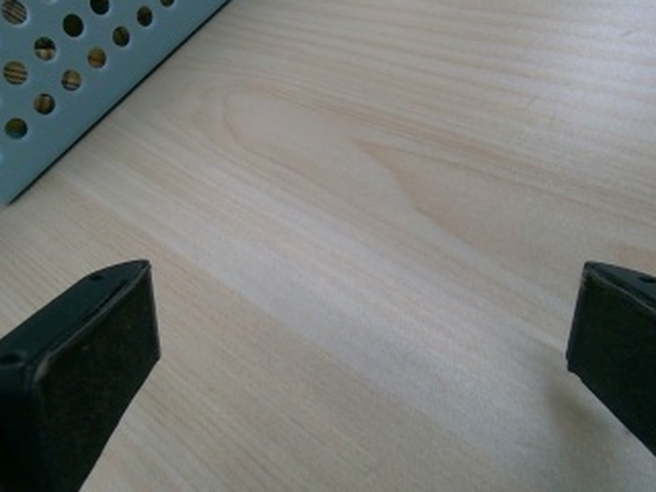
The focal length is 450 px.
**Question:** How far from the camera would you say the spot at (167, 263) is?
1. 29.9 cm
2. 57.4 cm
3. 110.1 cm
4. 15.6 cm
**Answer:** 4. 15.6 cm

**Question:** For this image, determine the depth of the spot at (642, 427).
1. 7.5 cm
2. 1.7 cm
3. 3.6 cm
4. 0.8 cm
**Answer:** 1. 7.5 cm

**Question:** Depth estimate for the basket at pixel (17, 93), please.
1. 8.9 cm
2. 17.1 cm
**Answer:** 2. 17.1 cm

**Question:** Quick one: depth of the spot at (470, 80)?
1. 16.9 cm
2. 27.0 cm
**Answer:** 1. 16.9 cm

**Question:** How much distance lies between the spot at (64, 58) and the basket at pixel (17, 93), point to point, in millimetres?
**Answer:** 23 mm

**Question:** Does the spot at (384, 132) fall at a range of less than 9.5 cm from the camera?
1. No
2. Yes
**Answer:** 1. No

